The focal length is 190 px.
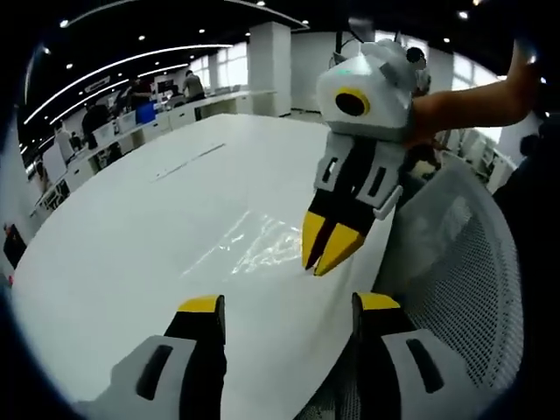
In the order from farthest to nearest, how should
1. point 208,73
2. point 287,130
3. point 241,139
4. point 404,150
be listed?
point 208,73, point 287,130, point 241,139, point 404,150

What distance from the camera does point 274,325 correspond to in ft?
0.604

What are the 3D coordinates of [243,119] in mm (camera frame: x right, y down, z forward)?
(-235, -520, 943)

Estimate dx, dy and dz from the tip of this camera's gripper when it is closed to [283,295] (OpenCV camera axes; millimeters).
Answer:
(0, 54, 91)

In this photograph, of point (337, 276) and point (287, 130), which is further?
point (287, 130)

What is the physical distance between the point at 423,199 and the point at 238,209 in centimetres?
34.2

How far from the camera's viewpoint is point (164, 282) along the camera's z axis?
0.717 feet

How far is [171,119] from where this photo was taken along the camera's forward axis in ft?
6.410

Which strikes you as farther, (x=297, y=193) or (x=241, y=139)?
(x=241, y=139)

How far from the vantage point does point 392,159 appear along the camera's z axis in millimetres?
128

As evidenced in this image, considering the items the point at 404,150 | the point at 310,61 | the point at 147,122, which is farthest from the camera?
the point at 310,61

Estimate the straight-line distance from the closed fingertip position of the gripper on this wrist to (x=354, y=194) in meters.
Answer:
0.092

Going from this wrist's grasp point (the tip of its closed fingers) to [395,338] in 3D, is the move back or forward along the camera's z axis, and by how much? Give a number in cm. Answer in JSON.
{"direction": "back", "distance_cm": 7.2}

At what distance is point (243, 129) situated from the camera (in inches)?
30.04

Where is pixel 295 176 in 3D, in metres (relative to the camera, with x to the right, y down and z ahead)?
(0.023, -0.082, 0.430)

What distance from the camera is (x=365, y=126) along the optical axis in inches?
5.11

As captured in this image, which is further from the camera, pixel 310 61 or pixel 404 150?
pixel 310 61

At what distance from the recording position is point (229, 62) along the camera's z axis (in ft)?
13.104

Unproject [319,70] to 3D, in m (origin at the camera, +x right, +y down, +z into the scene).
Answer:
(0.897, -3.661, 3.746)

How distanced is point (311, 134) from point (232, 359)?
0.733m

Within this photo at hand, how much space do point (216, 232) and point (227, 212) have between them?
0.172 ft

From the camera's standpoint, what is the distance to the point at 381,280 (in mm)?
238

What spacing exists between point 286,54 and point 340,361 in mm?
5367

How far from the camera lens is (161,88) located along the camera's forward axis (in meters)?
3.409

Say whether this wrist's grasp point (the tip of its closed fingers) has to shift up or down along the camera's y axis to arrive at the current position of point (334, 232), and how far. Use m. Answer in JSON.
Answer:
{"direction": "up", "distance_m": 0.034}

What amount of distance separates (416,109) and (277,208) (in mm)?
275

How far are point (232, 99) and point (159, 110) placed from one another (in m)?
1.832
